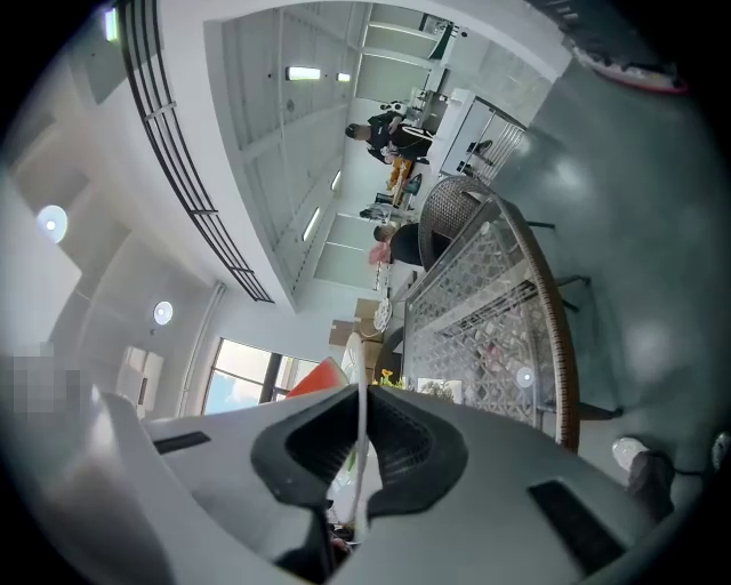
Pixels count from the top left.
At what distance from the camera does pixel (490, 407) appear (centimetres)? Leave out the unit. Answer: 25.1
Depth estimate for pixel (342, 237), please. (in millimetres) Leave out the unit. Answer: 5617
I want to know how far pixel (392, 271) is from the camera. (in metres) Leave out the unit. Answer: 4.950
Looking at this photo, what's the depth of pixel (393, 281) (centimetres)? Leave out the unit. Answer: 468.1
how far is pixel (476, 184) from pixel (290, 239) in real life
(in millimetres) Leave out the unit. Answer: 3500
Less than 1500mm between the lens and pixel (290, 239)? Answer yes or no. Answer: No.
